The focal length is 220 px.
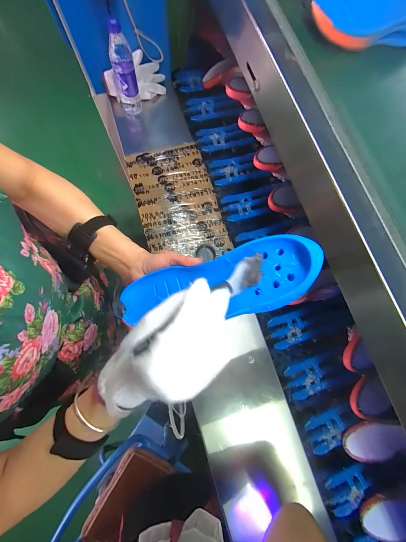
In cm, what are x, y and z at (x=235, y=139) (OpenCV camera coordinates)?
(12.0, -48.2, 81.2)

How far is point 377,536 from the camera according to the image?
538 mm

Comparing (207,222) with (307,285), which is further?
(207,222)

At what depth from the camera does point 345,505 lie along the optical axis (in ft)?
1.860

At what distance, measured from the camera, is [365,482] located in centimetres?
57.8

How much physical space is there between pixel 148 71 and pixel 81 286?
0.787 meters

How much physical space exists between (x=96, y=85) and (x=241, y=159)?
0.551 m

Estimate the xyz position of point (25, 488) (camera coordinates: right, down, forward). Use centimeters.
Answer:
(-19.0, 23.2, 23.6)

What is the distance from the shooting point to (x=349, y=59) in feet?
1.201

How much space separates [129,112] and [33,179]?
1.989 feet

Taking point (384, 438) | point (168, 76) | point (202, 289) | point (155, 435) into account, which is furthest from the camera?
point (155, 435)

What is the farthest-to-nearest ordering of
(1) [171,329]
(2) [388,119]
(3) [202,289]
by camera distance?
1. (2) [388,119]
2. (3) [202,289]
3. (1) [171,329]

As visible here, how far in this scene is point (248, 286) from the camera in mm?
258

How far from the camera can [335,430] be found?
1.972 ft

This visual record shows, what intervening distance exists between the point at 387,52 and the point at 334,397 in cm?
97.5

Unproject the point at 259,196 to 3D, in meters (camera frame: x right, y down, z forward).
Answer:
(0.190, -0.248, 0.740)

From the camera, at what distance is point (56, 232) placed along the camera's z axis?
13.70 inches

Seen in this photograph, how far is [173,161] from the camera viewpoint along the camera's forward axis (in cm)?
72.4

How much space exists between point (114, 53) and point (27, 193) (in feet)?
1.823

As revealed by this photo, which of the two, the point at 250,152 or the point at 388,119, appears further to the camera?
the point at 250,152

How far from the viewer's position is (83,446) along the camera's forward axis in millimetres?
240

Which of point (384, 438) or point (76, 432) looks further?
point (384, 438)

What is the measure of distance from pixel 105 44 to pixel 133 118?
186 millimetres
